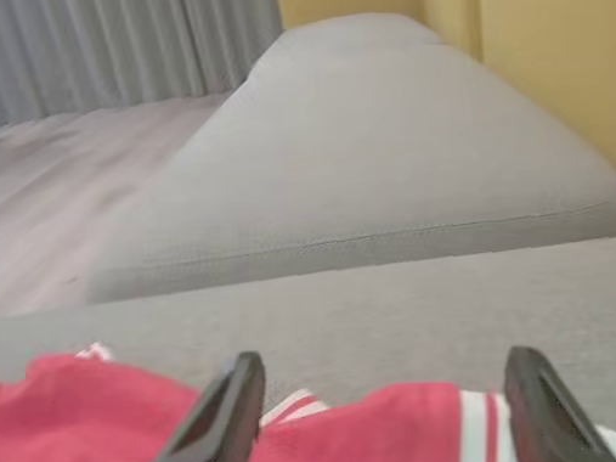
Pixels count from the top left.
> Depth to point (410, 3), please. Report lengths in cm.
258.9 centimetres
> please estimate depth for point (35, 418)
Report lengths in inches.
8.4 inches
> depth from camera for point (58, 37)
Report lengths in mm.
3701 millimetres
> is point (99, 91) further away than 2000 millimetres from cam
Yes
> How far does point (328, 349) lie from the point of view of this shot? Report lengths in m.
0.287 metres
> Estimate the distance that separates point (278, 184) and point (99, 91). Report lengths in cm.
345.8 centimetres
